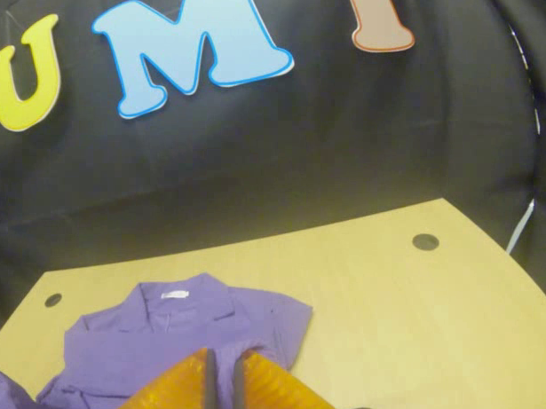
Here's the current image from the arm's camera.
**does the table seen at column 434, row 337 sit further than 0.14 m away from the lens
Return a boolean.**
true

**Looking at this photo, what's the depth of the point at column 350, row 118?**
51.4 cm

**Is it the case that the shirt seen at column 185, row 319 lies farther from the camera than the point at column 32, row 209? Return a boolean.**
false

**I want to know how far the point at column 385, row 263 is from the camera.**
46.5 cm

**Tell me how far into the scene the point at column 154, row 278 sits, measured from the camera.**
55.3 cm

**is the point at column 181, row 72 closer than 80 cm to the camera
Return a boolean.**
true

